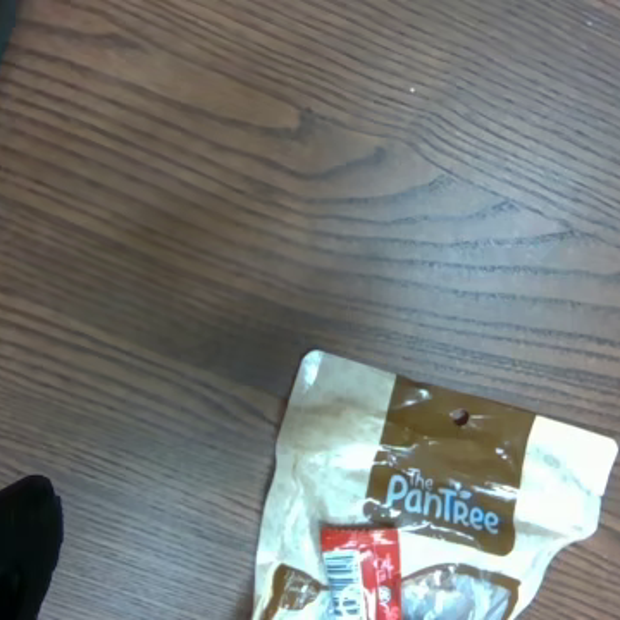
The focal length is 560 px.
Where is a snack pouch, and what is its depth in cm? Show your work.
Position in the image: (436, 489)
Opposite edges: (273, 480), (549, 560)
Size in pixels = √((549 - 273)² + (560 - 480)²) = 287 px
True size ≈ 13.5 cm
Depth = focal length · true size / size in pixels = 560 · 13.5 / 287 = 26.3 cm
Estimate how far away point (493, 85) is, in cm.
24.2
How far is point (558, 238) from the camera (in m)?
0.25
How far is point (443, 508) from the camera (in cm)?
24.7
